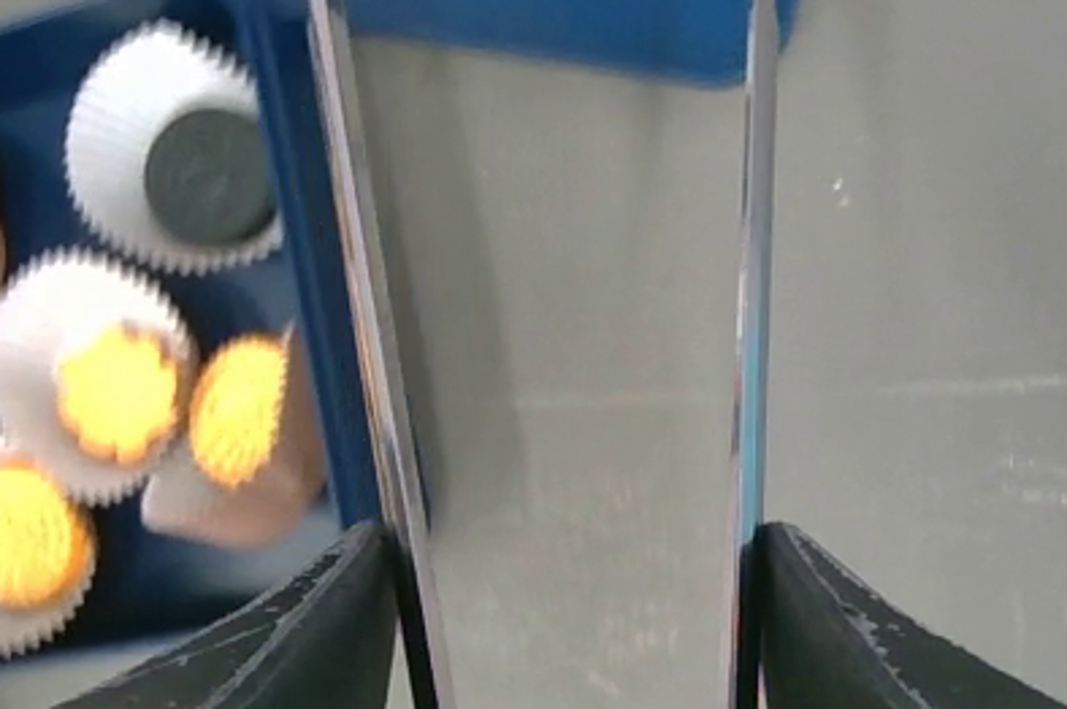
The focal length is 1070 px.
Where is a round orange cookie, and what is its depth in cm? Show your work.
Location: (239, 393)
Opposite edges: (224, 484), (248, 337)
Span in the image = sqrt((248 - 224)^2 + (484 - 337)^2) = 149 px
True span: about 4.7 cm
Depth = focal length * true span / span in the image = 1070 * 4.7 / 149 = 33.8 cm
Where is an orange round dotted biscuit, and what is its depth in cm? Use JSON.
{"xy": [23, 542], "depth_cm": 34.8}
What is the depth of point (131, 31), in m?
0.323
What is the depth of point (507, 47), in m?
0.330
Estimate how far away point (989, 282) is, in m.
0.306
